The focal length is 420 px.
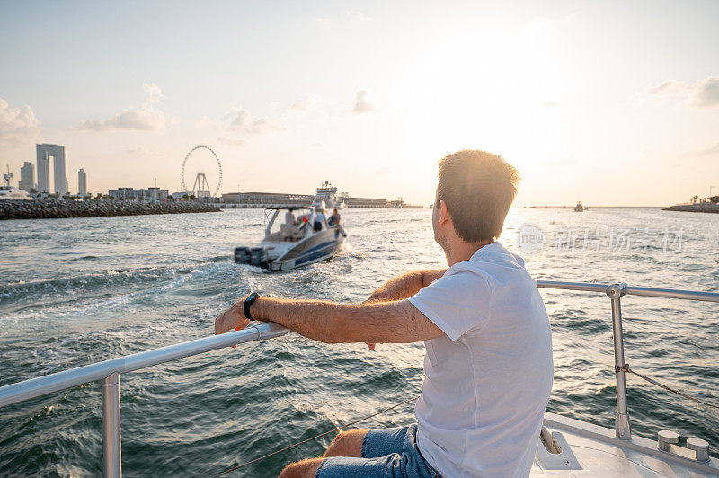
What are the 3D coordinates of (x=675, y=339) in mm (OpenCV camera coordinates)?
(6916, 2194, 9273)

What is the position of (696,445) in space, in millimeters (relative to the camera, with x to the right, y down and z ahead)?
(1966, 1205, 2475)

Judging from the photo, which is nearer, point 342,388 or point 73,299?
point 342,388

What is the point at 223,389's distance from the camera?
6.28m

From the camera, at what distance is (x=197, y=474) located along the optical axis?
14.3ft

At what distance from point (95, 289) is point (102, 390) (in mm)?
13352

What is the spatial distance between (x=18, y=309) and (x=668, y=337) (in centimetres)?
1513

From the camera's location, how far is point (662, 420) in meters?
5.78

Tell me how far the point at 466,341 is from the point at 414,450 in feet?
1.63

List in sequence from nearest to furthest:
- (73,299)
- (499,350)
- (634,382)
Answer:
(499,350) < (634,382) < (73,299)

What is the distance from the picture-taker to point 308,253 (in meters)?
18.0

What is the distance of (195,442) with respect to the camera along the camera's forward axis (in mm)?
4945

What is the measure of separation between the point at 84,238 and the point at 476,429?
32.9m

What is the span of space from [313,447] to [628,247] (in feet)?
115

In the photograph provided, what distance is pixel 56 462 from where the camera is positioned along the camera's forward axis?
457cm

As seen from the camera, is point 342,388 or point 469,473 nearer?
point 469,473

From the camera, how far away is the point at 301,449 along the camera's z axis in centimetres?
485

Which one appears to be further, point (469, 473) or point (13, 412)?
point (13, 412)

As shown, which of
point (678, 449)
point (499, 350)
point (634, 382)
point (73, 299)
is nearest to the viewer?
point (499, 350)

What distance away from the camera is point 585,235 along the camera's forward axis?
152ft

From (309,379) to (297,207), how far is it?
13.0 meters

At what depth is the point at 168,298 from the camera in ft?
38.2

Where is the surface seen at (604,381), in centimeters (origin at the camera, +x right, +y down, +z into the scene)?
(397, 231, 687)
